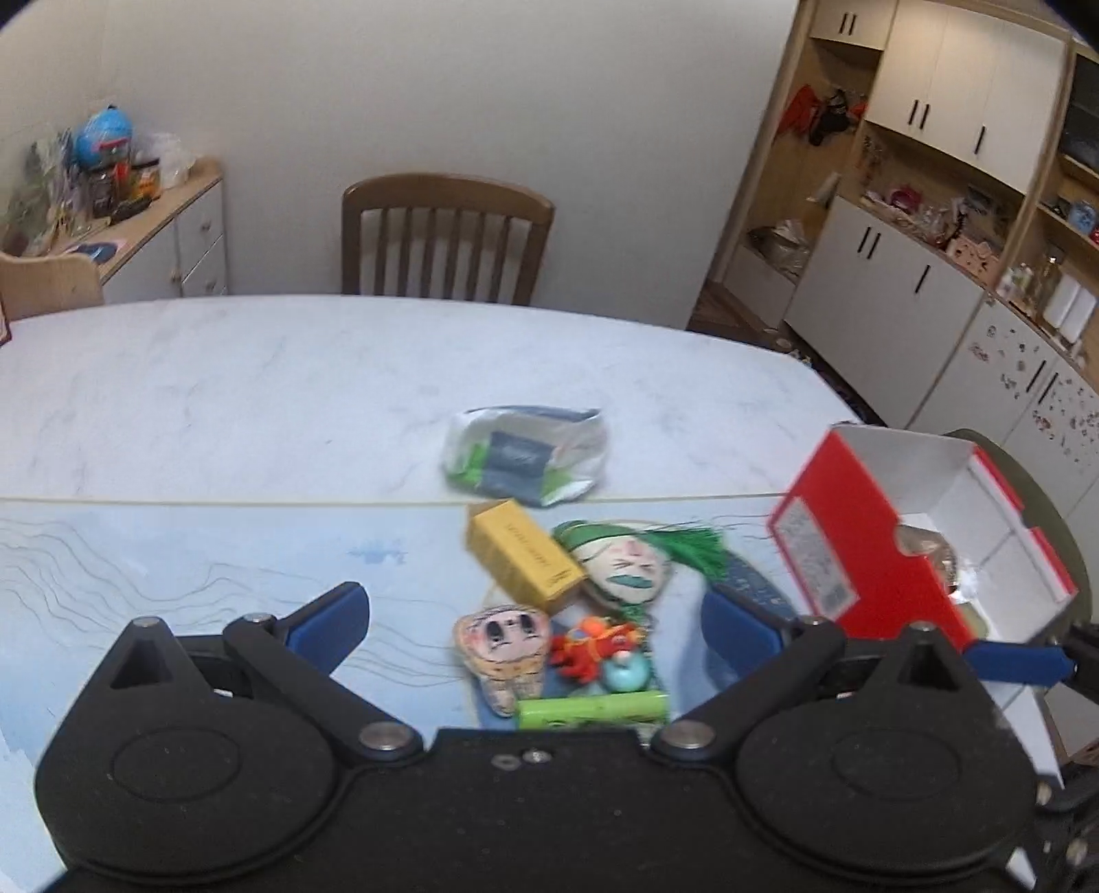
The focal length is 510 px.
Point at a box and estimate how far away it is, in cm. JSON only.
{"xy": [532, 569], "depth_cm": 28.5}
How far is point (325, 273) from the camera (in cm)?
109.6
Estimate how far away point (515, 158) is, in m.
1.019
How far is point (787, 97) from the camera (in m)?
2.114
